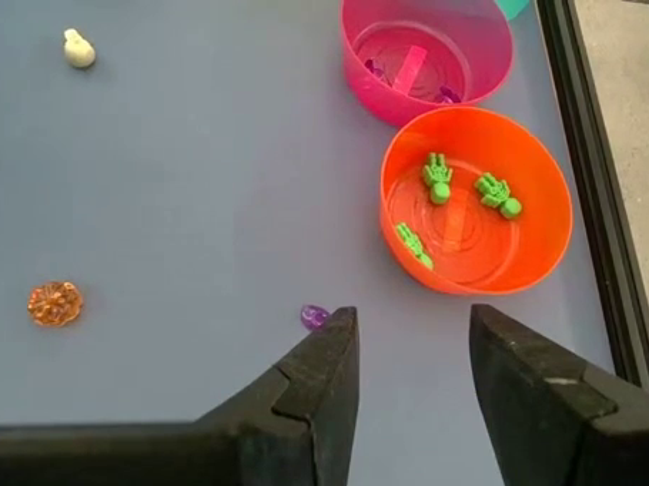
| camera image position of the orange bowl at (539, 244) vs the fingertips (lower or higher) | higher |
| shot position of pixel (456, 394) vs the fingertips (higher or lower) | lower |
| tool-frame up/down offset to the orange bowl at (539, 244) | down by 4 cm |
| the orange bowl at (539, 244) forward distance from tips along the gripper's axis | 18 cm |
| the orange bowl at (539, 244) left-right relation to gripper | right |
